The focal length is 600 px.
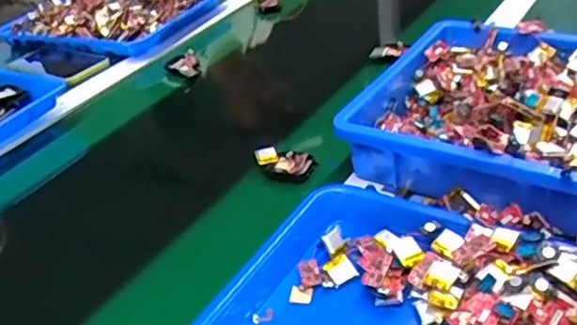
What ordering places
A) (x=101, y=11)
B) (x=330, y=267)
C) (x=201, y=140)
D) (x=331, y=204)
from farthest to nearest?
(x=201, y=140) > (x=101, y=11) > (x=331, y=204) > (x=330, y=267)

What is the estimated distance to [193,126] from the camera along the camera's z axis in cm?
166.4

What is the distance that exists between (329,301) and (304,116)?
3.450ft

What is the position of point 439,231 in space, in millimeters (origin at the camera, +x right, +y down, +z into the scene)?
(114, 52, 455)

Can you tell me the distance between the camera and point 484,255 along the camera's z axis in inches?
16.41

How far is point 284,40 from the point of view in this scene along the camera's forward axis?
54.23 inches

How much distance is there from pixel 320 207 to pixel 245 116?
3.420ft

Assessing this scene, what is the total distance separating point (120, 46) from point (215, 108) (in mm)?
701

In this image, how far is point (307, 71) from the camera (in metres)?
1.396

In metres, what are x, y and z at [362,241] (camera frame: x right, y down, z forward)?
(0.057, 0.062, 0.470)

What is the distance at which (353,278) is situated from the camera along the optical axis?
1.460 ft

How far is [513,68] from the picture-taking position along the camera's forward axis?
592 millimetres

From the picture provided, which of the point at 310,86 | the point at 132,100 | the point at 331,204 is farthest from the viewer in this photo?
the point at 310,86

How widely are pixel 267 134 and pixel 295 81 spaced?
0.573ft

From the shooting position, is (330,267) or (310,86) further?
(310,86)

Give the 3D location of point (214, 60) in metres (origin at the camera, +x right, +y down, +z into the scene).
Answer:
(-0.178, -0.246, 1.457)

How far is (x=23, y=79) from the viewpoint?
29.79 inches

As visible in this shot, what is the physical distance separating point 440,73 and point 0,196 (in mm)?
493

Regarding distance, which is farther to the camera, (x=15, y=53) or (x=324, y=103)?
(x=324, y=103)

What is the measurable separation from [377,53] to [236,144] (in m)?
0.898

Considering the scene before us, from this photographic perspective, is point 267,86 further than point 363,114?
Yes

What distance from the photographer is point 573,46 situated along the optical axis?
591mm

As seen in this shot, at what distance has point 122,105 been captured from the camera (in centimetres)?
81.8
